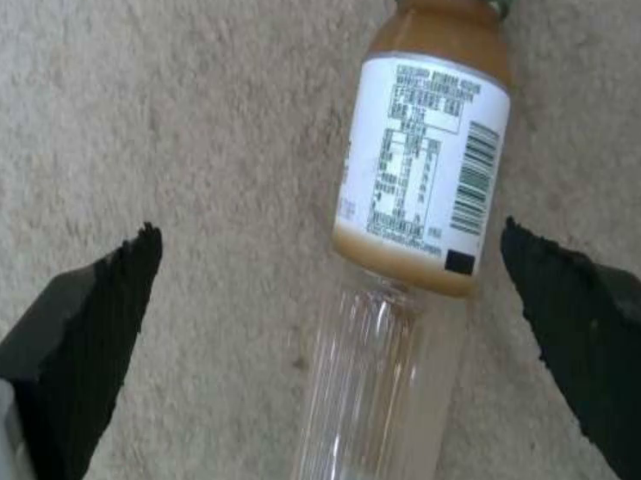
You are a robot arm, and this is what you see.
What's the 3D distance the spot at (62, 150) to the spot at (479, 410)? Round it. 26cm.
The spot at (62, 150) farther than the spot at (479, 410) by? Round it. 9cm.
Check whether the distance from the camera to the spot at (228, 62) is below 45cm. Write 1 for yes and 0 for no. 1
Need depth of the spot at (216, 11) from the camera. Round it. 21cm.
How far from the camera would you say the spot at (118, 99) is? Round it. 23cm.
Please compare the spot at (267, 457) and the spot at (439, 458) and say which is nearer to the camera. The spot at (439, 458).
